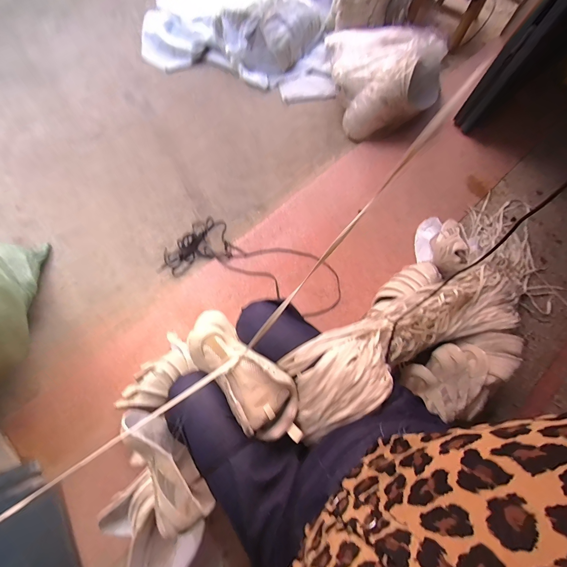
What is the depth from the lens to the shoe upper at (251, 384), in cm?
49.8
